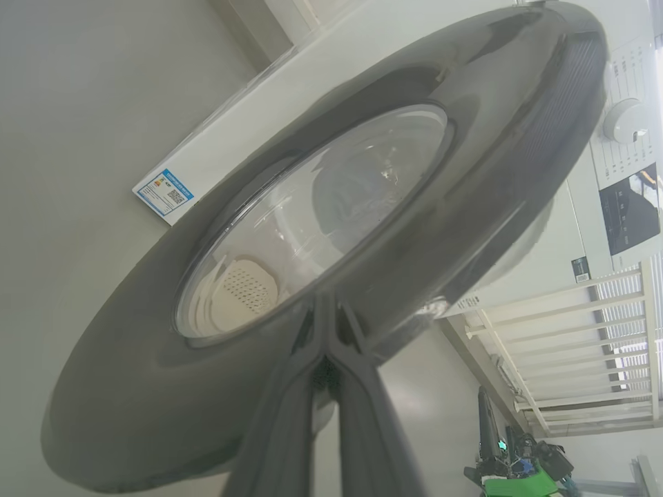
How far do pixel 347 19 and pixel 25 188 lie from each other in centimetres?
59.7

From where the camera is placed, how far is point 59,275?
0.56 m

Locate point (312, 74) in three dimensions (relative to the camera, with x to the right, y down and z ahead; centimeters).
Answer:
(-2.5, -23.2, 46.3)

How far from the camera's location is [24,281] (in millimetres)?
517

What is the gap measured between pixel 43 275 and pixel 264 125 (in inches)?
17.11

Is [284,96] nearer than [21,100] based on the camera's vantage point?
Yes

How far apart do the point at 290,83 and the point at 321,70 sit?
0.05m

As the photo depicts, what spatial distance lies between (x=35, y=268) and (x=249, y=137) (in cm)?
40.6

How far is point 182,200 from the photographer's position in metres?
0.61

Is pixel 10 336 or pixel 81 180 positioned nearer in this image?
pixel 10 336

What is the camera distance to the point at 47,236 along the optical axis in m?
0.57

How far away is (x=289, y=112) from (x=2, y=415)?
562mm

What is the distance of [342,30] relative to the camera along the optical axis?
428mm

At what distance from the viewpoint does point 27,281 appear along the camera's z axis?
1.706 ft

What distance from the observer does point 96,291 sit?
1.964 ft

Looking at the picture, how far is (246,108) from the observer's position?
1.636 feet

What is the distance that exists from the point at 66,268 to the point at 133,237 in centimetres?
14.3

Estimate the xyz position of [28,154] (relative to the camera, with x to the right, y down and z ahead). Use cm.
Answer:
(-54.7, -17.0, 60.7)

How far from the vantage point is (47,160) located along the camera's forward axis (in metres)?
0.63

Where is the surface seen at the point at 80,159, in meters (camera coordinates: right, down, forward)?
(-0.508, -0.180, 0.688)
